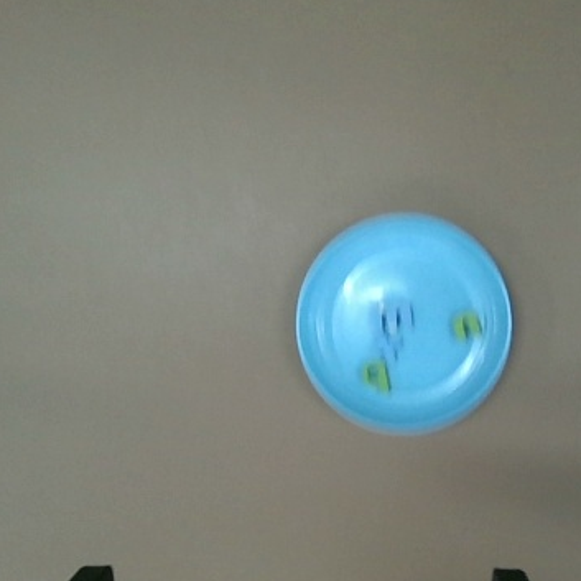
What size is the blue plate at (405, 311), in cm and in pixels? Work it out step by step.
Physical span ≈ 20.5 cm
Opposite edges: (404, 213), (404, 432)
Span in pixels = 432 - 213 = 219 px
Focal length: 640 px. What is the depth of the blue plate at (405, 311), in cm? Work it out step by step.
Distance = focal length × physical span / span in pixels = 640 × 20.5 / 219 = 59.9 cm
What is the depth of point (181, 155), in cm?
63.1
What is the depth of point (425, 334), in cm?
61.3
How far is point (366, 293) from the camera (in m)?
0.615
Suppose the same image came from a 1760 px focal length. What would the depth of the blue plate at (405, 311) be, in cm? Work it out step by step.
Distance = focal length × physical span / span in pixels = 1760 × 20.5 / 219 = 164.7 cm
